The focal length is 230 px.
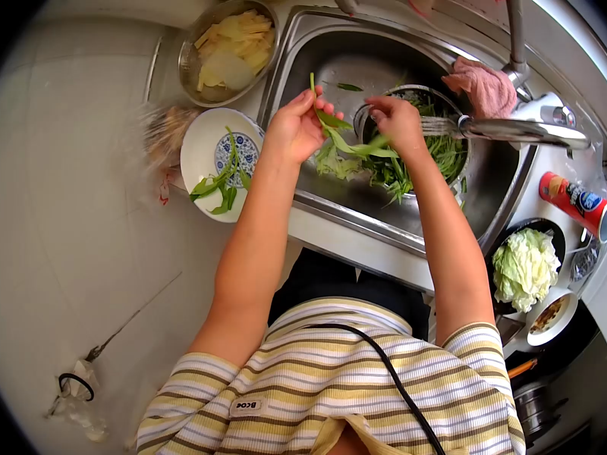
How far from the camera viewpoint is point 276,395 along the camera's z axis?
17.2cm

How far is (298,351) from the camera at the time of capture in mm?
239

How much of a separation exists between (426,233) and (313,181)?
0.360 m

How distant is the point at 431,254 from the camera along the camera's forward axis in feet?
0.991

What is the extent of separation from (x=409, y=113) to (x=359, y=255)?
1.053ft

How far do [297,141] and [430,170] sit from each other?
0.191 meters

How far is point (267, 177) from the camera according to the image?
0.303 meters

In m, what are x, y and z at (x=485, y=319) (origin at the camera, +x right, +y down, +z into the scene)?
(0.235, 0.119, 0.215)

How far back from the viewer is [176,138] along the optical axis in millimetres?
406

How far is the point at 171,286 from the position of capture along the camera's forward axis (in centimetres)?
90.3

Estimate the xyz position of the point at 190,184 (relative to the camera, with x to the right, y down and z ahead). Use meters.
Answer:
(-0.263, -0.101, 0.488)

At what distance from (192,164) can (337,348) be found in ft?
1.539

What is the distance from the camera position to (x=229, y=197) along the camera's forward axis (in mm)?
486

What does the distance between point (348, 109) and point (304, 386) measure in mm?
587

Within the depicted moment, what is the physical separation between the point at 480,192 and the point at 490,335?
17.40 inches

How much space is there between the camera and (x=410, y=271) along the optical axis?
495mm

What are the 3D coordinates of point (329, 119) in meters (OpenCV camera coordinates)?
(0.033, -0.145, 0.287)

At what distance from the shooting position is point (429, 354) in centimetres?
19.0
